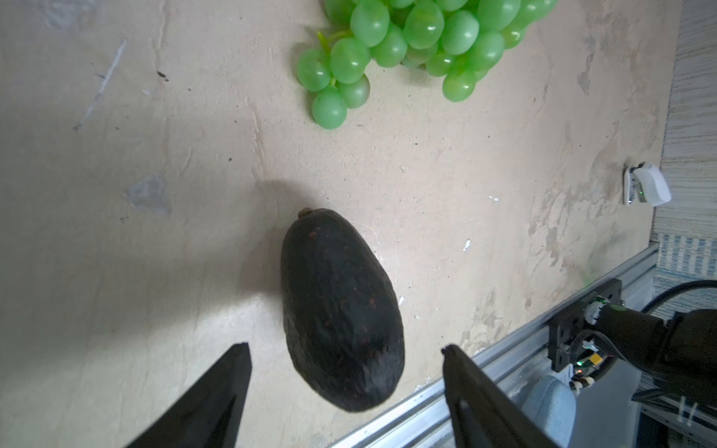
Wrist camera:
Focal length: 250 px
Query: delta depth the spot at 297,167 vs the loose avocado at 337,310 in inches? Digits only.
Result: 1.4
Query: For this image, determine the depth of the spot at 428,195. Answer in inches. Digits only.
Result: 7.4
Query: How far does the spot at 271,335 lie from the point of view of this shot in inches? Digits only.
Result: 5.7
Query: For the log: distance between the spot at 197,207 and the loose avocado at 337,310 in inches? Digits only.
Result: 3.2
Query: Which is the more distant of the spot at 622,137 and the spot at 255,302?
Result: spot at 622,137
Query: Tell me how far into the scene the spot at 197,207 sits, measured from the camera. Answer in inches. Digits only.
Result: 4.8
